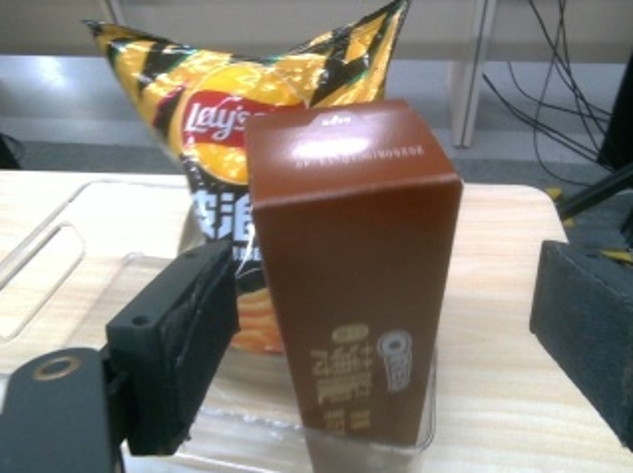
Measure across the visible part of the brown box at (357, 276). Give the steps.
Actual size ≈ 5.1 cm
Endpoints: (270, 285), (446, 268)
Size in the image = √((446 − 270)² + (285 − 268)²) = 177 px
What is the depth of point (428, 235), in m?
0.117
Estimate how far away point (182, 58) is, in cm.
20.6
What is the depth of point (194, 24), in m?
1.396
